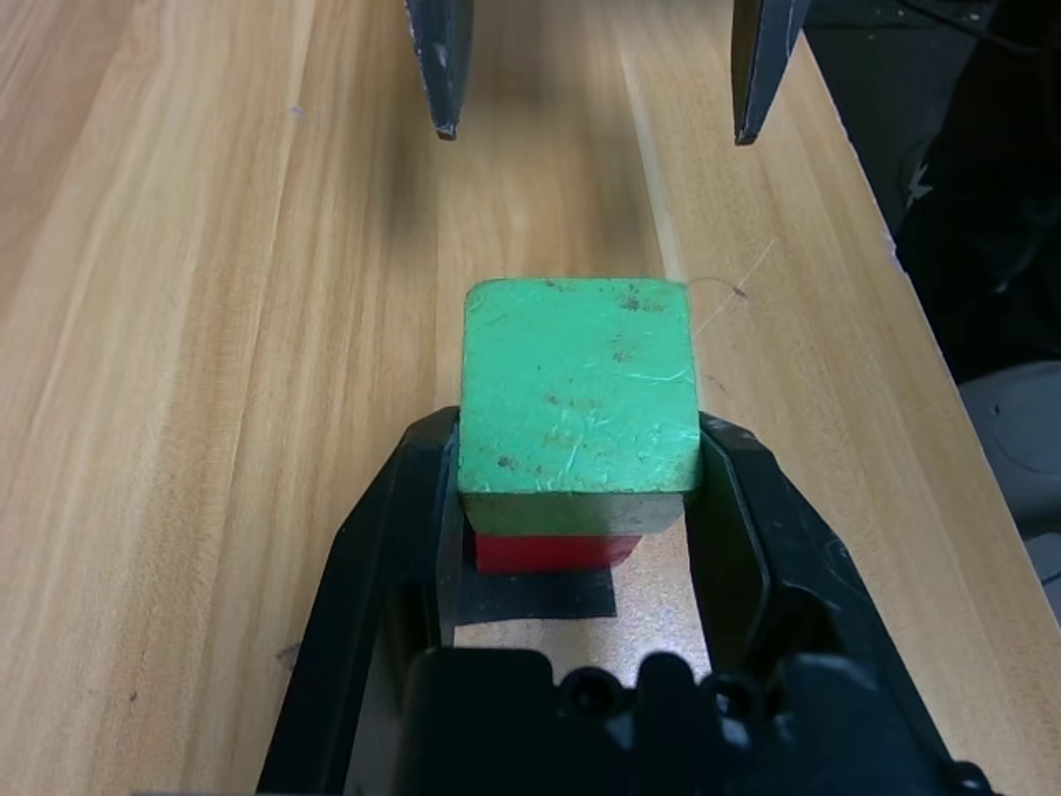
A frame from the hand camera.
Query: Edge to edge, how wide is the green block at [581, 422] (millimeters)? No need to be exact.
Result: 39 mm
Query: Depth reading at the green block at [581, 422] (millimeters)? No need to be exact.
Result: 107 mm
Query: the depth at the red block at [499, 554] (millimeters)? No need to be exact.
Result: 149 mm
